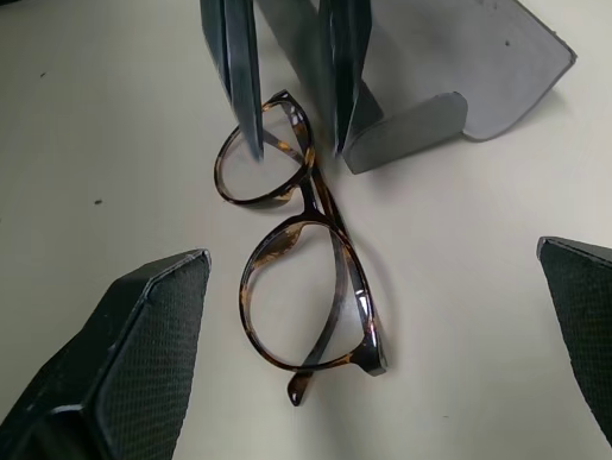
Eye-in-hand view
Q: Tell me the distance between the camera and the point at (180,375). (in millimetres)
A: Around 82 millimeters.
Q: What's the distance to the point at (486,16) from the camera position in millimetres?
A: Approximately 233 millimeters.
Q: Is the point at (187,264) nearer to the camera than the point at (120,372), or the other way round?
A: The point at (120,372).
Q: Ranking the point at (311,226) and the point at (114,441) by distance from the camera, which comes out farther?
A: The point at (311,226) lies farther out.
